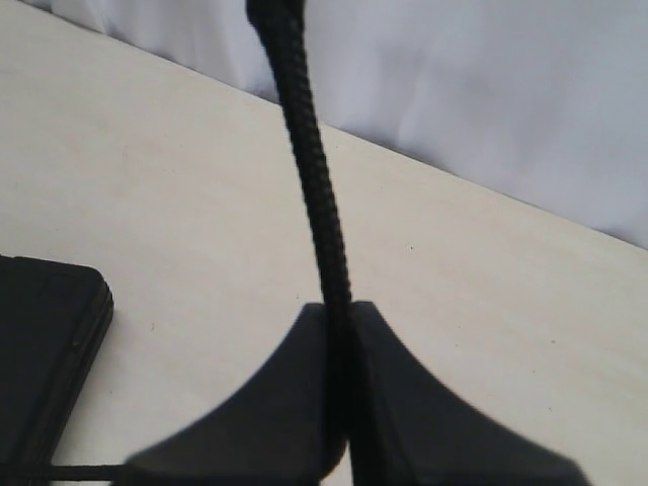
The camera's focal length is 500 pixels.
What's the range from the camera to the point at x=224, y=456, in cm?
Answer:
5.5 cm
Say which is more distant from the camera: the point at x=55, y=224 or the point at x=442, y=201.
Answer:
The point at x=442, y=201
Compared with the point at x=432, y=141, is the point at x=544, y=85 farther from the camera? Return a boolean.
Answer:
False
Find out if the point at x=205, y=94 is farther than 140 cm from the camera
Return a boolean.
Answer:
False
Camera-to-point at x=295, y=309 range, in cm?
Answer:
43.3 cm
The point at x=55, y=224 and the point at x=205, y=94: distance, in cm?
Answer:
24.1 cm
